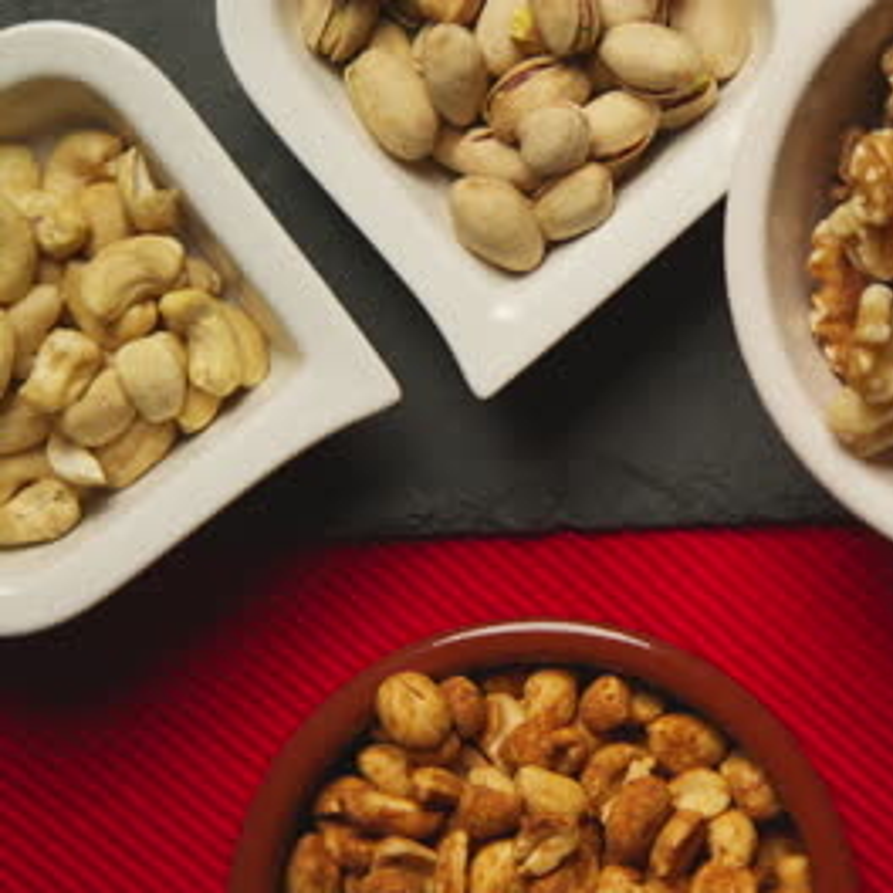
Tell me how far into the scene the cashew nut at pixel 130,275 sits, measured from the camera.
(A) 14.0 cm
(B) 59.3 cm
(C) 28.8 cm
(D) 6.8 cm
B
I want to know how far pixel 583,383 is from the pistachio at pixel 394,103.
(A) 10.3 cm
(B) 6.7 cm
B
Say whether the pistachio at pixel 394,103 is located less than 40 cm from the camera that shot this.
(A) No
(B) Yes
A
